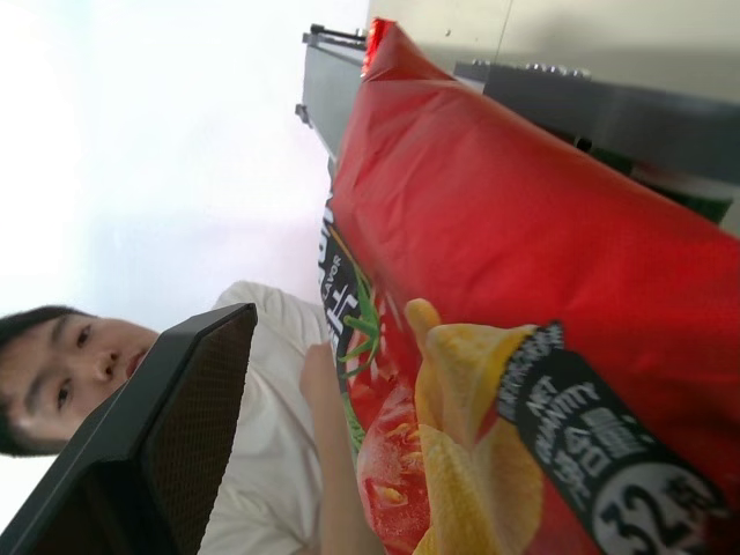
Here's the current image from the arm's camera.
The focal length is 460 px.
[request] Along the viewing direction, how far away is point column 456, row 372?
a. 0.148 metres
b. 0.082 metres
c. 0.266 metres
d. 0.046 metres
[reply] b.
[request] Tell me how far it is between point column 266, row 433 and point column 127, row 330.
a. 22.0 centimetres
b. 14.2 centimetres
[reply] a.
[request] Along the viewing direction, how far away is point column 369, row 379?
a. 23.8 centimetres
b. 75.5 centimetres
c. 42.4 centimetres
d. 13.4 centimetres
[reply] d.
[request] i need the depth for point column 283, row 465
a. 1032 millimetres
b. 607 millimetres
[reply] b.
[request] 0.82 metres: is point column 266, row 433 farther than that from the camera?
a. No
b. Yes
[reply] a.
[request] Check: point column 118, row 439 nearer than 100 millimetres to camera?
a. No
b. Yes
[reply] b.
